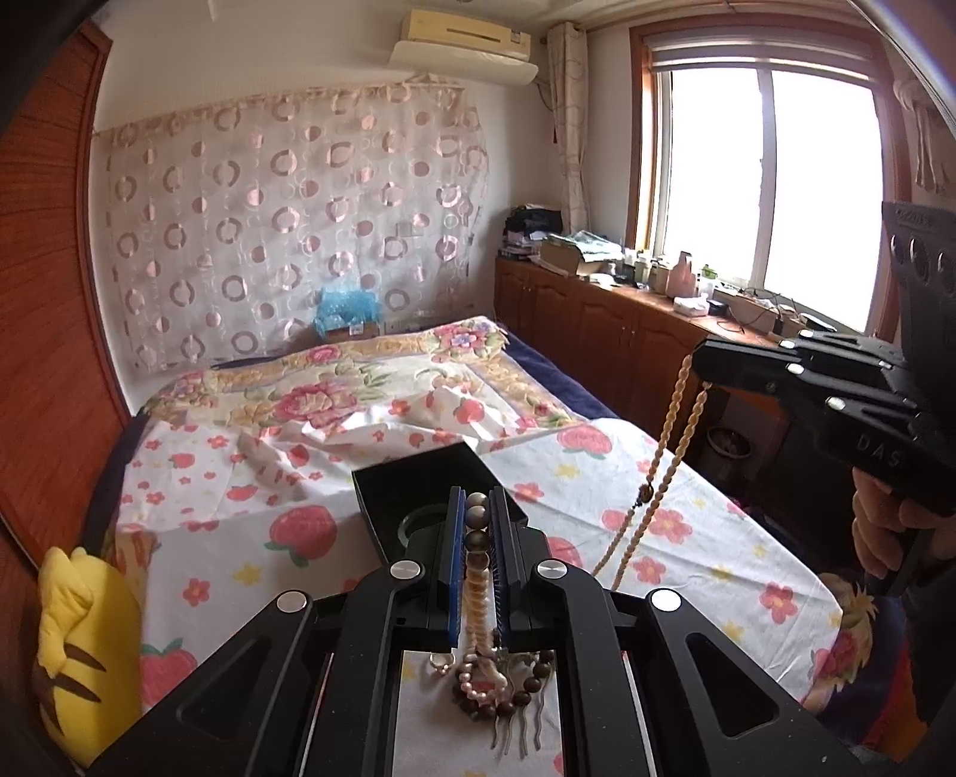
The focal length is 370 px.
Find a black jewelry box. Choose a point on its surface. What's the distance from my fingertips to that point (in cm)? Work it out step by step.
Where the fingertips would meet: at (476, 502), depth ≈ 13.1 cm
Black jewelry box: at (403, 495), depth ≈ 37.8 cm
Forward = object depth - fingertip depth = 37.8 - 13.1 = 24.7 cm
Right of the fingertips ≈ -7.8 cm
Down from the fingertips ≈ 5.9 cm
Distance = sqrt(forward^2 + right^2 + down^2) = sqrt(24.7^2 + (-7.8)^2 + 5.9^2) = 26.6 cm
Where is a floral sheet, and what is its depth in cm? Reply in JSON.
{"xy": [214, 557], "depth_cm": 28.6}
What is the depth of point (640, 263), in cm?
166.1
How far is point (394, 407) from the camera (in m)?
1.034
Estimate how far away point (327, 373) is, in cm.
121.9
